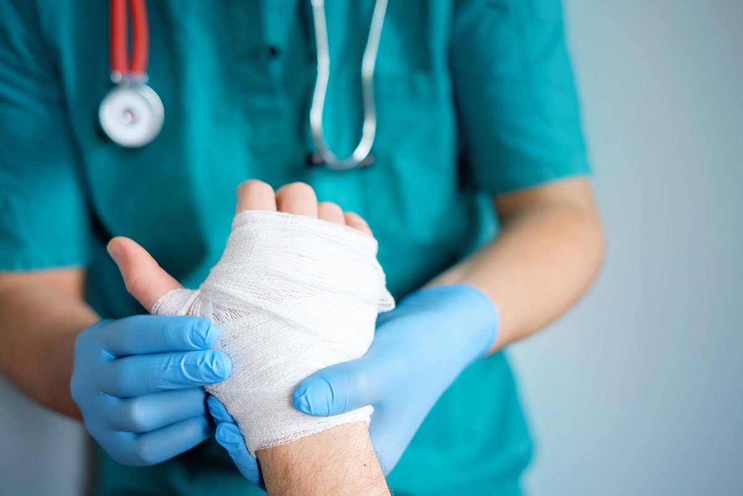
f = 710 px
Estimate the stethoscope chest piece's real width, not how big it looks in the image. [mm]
The stethoscope chest piece: about 46 millimeters.
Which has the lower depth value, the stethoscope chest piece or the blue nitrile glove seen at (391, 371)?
The blue nitrile glove is nearer the lens.
